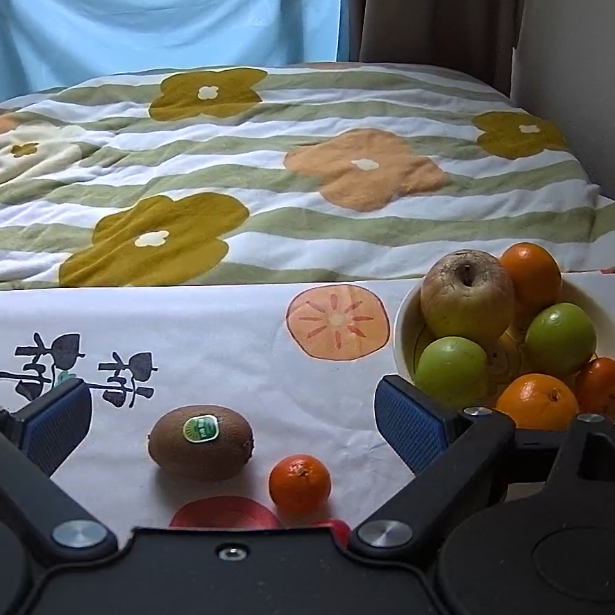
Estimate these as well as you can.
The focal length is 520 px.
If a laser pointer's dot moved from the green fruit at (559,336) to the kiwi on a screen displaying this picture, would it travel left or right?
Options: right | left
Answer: left
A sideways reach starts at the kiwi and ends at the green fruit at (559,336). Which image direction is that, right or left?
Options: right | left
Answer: right
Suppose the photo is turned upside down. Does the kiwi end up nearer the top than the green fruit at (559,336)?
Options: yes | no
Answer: yes
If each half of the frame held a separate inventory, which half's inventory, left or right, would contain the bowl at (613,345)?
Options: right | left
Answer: right
